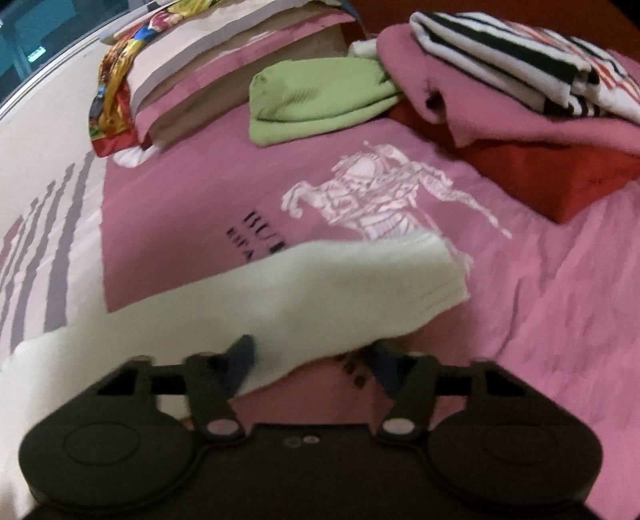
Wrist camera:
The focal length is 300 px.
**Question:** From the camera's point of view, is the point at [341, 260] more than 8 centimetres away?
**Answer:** Yes

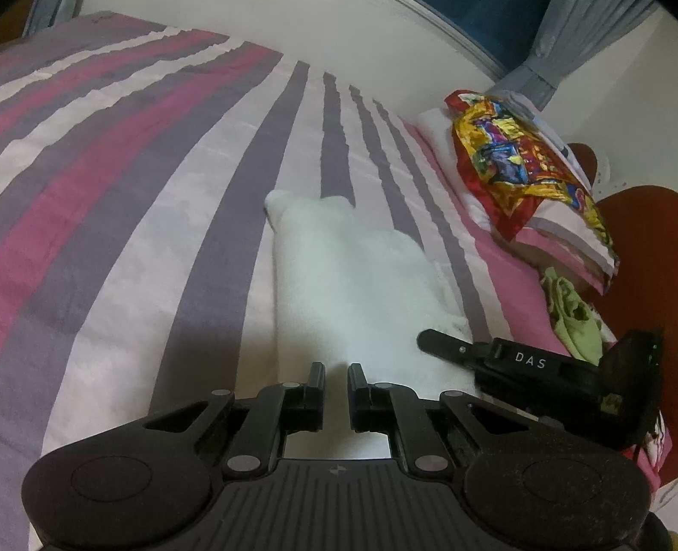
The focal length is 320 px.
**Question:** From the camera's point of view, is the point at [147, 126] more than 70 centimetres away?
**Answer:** No

